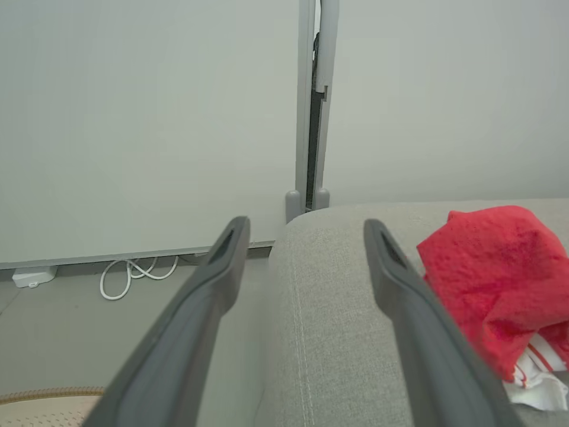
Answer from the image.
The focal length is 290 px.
The distance between the lens and pixel (232,193) is 75.4 cm.
Weighing pixel (297,45) against pixel (336,213) for camera distance, the nearer is pixel (336,213).
Pixel (495,165) has a depth from the camera of 79.2 cm.
Of pixel (93,26) and pixel (260,188), the more remote from the camera is pixel (260,188).
